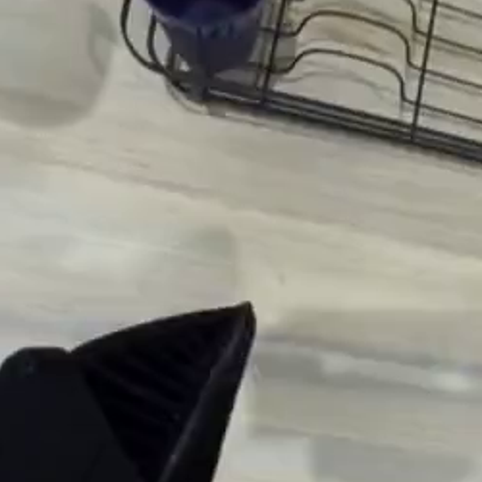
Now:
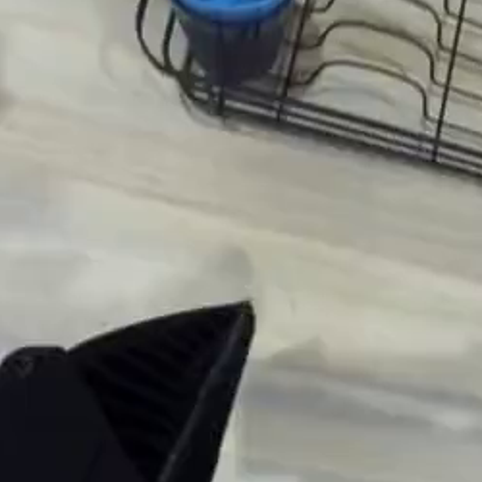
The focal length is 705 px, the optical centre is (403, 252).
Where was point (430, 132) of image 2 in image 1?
[409, 114]
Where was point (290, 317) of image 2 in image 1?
[279, 290]
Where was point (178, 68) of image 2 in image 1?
[162, 62]
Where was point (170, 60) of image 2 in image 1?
[155, 54]
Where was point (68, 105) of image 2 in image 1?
[59, 96]
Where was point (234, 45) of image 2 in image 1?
[212, 42]
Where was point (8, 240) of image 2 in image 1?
[7, 227]
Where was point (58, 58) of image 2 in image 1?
[47, 51]
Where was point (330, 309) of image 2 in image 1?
[316, 285]
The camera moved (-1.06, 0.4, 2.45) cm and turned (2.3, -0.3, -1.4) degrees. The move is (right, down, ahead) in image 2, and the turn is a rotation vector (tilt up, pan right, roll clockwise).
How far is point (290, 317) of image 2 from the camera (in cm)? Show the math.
Same point in image 1: (279, 290)
Lens distortion: small
With the camera's turn undone = (279, 290) rotated by (-2.3, 0.3, 1.4) degrees = (281, 315)
Disparity in x = 281 − 290 = -9 px, too small to triangulate
Estimated depth ≈ 47.2 cm
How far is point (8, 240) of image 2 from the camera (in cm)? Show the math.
Same point in image 1: (7, 227)
Lens distortion: small
With the camera's turn undone = (7, 227) rotated by (-2.3, 0.3, 1.4) degrees = (13, 246)
Disparity in y = 246 − 240 = 6 px, too small to triangulate
Estimated depth ≈ 43.8 cm
